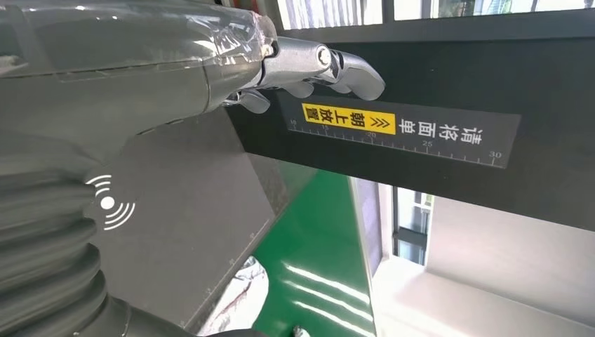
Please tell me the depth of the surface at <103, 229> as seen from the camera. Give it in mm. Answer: About 273 millimetres.
